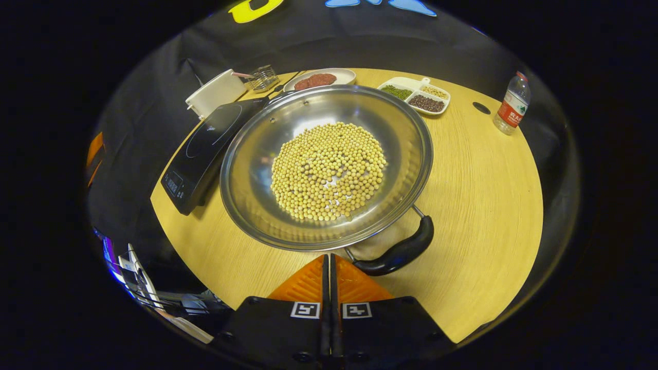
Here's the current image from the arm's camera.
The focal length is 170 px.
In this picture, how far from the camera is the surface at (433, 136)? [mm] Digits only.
231
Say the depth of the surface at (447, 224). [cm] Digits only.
16.7
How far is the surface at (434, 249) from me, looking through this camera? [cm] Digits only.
15.8
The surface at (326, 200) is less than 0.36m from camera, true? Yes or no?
yes
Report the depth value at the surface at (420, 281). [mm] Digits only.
144
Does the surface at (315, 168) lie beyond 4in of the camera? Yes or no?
yes
